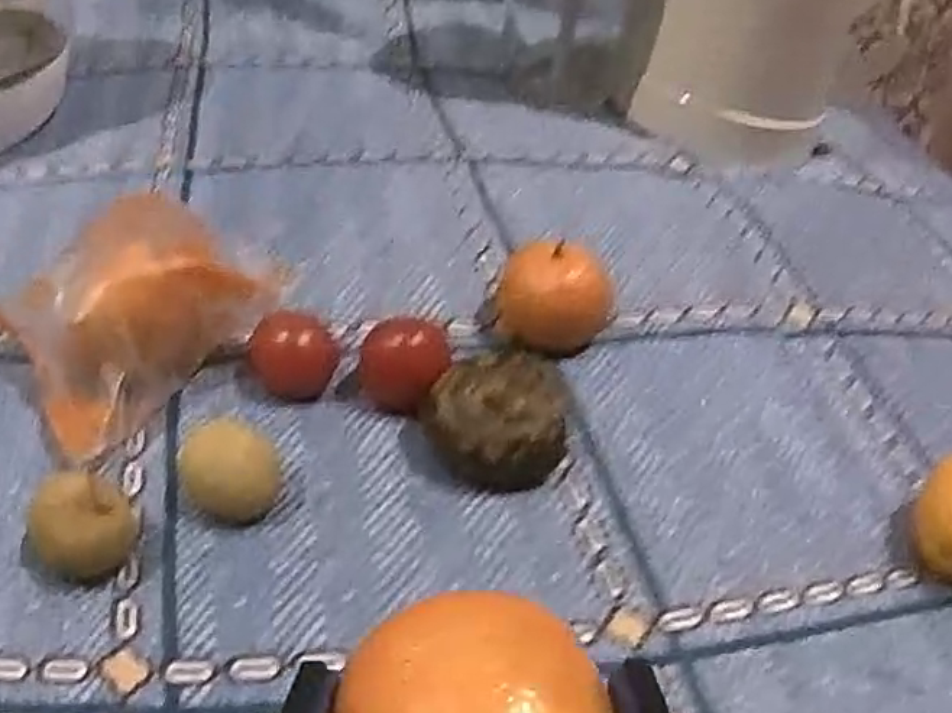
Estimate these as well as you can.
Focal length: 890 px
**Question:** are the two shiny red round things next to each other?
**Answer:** Yes, the two red ones sit side by side.

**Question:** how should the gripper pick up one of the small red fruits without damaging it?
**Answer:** Close gently around its sides with low force, since it looks smooth and could bruise or roll away.

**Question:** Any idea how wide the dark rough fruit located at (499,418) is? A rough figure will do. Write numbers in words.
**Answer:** four centimetres

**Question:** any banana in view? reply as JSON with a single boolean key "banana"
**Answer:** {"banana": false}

